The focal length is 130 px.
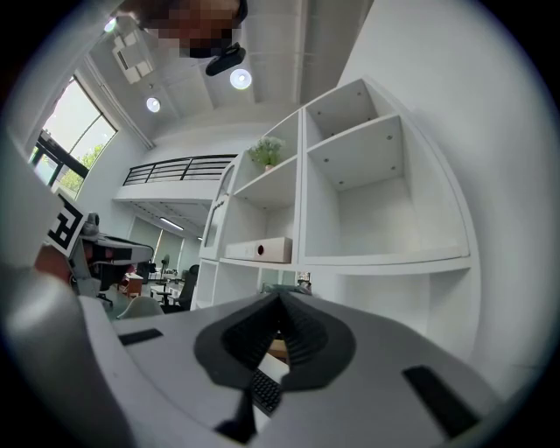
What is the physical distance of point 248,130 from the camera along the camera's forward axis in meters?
3.16

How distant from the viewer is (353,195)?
1.509 feet

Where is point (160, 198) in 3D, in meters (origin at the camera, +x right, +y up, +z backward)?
(-2.733, 0.599, -2.375)

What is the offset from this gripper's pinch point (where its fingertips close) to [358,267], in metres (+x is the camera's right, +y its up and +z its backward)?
(0.129, -0.014, -0.077)

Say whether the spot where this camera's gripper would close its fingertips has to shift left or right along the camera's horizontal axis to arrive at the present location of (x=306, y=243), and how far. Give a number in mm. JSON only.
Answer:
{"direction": "right", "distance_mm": 61}

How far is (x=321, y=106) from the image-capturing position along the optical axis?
42.8cm

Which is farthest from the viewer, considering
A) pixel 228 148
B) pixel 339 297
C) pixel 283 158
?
pixel 228 148

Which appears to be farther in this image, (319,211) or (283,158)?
(283,158)

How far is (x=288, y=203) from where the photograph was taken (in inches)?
25.49

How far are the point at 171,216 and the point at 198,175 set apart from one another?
2001 mm

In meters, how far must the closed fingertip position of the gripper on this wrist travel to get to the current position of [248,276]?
0.56

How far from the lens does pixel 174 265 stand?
17.228 feet

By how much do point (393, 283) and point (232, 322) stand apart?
64.0 cm

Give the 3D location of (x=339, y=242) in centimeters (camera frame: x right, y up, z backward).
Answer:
(21.0, -6.5, -44.0)

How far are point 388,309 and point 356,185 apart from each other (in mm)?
528

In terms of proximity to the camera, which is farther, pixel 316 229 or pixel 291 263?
pixel 316 229

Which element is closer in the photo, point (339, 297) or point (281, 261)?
point (281, 261)

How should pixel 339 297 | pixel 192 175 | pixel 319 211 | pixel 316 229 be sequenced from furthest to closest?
pixel 192 175
pixel 339 297
pixel 319 211
pixel 316 229

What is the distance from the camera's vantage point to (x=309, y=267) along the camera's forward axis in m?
0.24

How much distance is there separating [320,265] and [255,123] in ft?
14.10

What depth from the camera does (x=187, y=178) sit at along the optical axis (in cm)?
275.7

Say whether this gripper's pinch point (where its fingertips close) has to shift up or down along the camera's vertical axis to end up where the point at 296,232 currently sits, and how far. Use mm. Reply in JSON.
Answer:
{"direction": "up", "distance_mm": 35}

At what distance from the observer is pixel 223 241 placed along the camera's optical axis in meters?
0.55

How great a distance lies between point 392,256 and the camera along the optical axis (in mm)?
153

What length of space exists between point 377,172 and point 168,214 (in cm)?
500.9

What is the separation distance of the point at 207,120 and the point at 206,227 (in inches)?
188.28

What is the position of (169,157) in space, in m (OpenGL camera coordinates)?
(-3.349, 2.008, -3.036)
